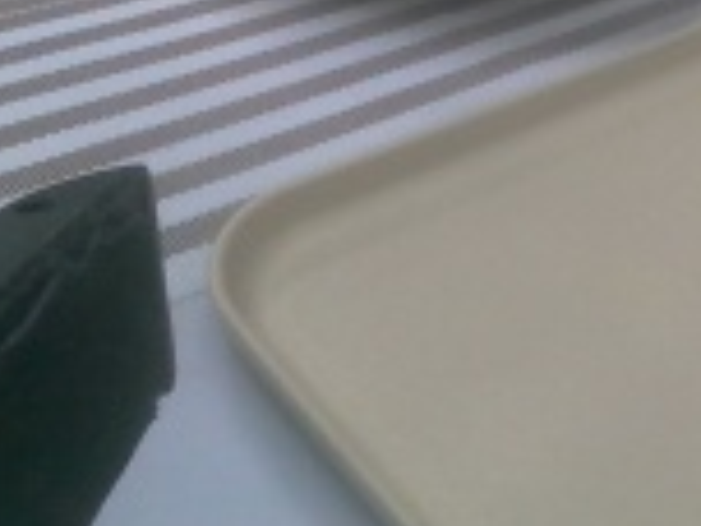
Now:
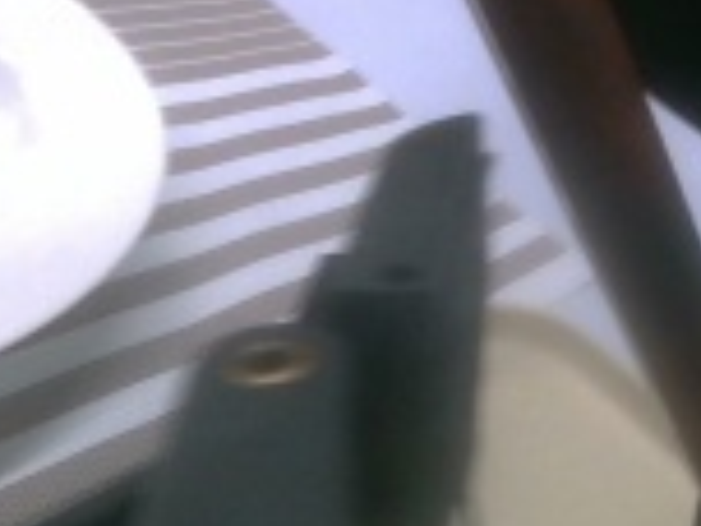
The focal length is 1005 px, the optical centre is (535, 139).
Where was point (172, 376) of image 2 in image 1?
out of view
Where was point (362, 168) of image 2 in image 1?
out of view
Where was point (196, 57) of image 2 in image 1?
out of view
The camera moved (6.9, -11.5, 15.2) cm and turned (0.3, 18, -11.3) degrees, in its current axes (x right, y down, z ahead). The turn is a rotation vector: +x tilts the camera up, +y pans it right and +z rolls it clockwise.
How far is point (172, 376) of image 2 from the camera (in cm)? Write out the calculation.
Same point in image 1: out of view, so can't triangulate
Estimated depth ≈ 26.0 cm
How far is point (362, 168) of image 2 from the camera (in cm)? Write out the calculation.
Same point in image 1: out of view, so can't triangulate
Estimated depth ≈ 36.9 cm
